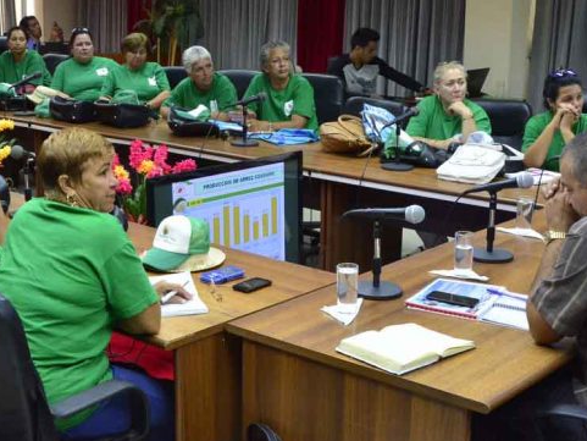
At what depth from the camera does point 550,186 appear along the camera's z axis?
2821mm

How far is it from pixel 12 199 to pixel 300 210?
4.07 ft

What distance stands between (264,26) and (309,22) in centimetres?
59

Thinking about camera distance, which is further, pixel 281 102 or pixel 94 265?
pixel 281 102

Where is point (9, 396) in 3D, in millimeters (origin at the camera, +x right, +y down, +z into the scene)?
(-580, 359, 1903)

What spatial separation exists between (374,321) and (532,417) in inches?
17.9

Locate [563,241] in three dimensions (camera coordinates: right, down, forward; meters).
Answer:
(0.62, 0.05, 2.25)

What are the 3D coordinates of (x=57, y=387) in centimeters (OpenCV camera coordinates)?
(-54, 38, 215)

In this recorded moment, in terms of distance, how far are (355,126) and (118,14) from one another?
24.2 feet

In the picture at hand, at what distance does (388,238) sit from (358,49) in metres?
2.42

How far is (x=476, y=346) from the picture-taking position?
2286 millimetres

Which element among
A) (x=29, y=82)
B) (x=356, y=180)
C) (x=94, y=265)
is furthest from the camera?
(x=29, y=82)

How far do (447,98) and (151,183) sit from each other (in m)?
2.34

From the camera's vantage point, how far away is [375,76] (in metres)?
7.06

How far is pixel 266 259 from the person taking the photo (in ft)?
9.66

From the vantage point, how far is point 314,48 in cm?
965

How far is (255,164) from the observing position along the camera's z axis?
118 inches

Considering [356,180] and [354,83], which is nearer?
[356,180]

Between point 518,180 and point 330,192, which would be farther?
point 330,192

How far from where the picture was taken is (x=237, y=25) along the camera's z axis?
10.2 m

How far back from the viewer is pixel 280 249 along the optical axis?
319 centimetres

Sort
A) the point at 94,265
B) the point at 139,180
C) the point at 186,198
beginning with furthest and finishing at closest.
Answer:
the point at 139,180
the point at 186,198
the point at 94,265

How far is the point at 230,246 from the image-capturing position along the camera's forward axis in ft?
9.88
